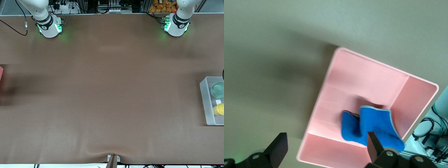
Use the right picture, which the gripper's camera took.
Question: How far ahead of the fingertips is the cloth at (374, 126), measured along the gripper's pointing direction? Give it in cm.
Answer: Around 16.8 cm

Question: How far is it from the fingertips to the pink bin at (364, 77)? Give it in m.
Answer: Around 0.246 m

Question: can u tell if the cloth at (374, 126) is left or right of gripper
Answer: Right

